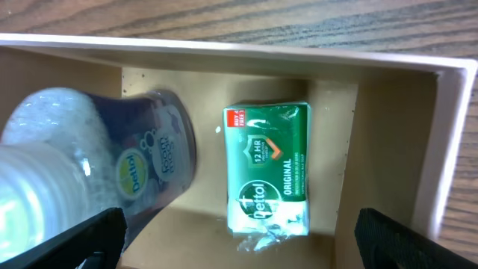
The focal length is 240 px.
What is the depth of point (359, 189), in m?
0.138
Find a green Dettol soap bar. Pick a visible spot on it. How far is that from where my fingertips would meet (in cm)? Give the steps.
Where the fingertips would meet: pixel (236, 222), depth ≈ 9.5 cm
Green Dettol soap bar: pixel (267, 166), depth ≈ 15.2 cm
Ahead = object depth − fingertip depth = 15.2 − 9.5 = 5.7 cm
Right of the fingertips ≈ 1.9 cm
Down from the fingertips ≈ -1.4 cm
Distance = √(ahead² + right² + down²) = √(5.7² + 1.9² + (-1.4)²) = 6.2 cm
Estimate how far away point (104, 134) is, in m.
0.107
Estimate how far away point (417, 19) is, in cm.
15.2
